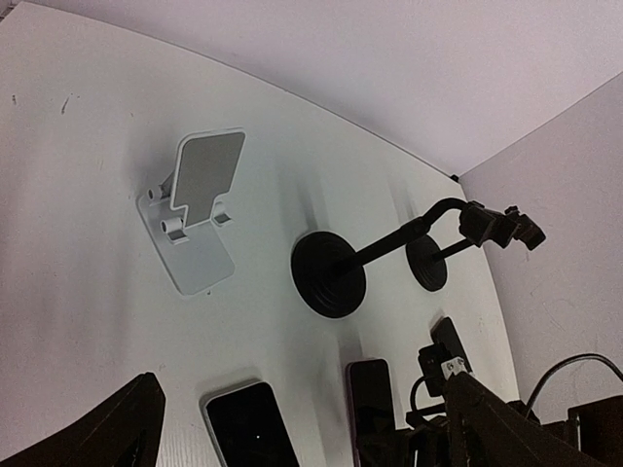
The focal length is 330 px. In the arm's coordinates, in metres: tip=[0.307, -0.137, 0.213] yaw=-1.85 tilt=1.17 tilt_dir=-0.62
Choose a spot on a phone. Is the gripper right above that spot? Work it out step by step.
Phone: pixel (243, 417)
Going straight down, the gripper lands at: (147, 404)
Offset right in the picture ≈ 0.086 m
Offset up in the picture ≈ 0.001 m
Picture right, in the arm's axes = (cos(yaw), sin(yaw)) = (cos(-1.85), sin(-1.85)) = (-0.276, -0.961)
Picture up, in the arm's axes = (-sin(yaw), cos(yaw)) = (0.961, -0.276)
Move = offset right × picture right + offset up × picture up = 0.086 × (-0.276, -0.961) + 0.001 × (0.961, -0.276) = (-0.023, -0.083) m
New position = tip + move = (0.307, -0.137) + (-0.023, -0.083) = (0.284, -0.220) m
Length of the move = √((-0.023)² + (-0.083)²) = 0.086 m
Lined up (within 0.02 m)? 0.086 ≥ 0.02, so no
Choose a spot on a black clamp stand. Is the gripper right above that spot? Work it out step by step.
Black clamp stand: pixel (327, 267)
Going straight down, the gripper lands at: (147, 404)
Offset right in the picture ≈ 0.180 m
Offset up in the picture ≈ 0.184 m
Picture right, in the arm's axes = (cos(yaw), sin(yaw)) = (cos(-1.85), sin(-1.85)) = (-0.276, -0.961)
Picture up, in the arm's axes = (-sin(yaw), cos(yaw)) = (0.961, -0.276)
Move = offset right × picture right + offset up × picture up = 0.180 × (-0.276, -0.961) + 0.184 × (0.961, -0.276) = (0.127, -0.224) m
New position = tip + move = (0.307, -0.137) + (0.127, -0.224) = (0.434, -0.361) m
Length of the move = √(0.127² + (-0.224)²) = 0.257 m
Lined up (within 0.02 m)? 0.257 ≥ 0.02, so no
